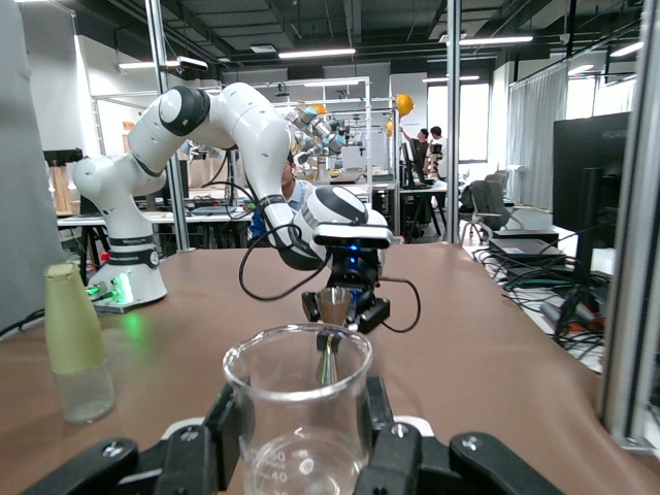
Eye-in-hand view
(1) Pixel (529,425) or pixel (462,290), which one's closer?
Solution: pixel (529,425)
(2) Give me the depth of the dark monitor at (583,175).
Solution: about 0.971 m
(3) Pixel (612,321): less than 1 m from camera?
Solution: yes
